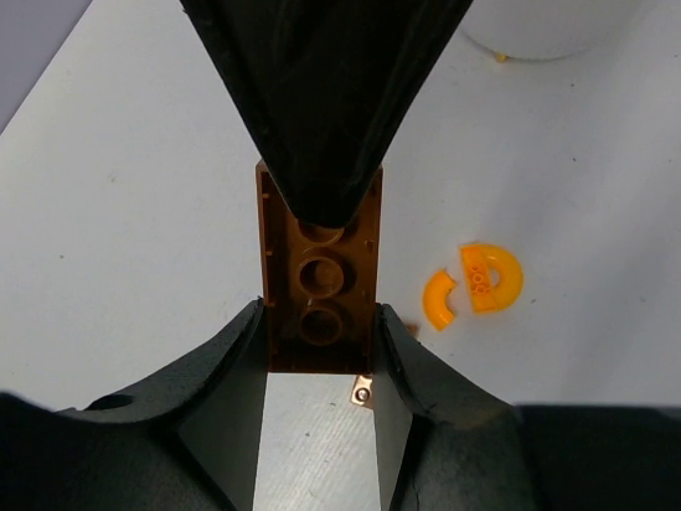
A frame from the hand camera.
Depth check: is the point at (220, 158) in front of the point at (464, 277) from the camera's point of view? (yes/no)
No.
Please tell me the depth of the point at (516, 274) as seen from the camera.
Around 0.337 meters.
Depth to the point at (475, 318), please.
Around 0.340 meters.
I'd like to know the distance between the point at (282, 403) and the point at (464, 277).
Estimated: 0.162 meters.
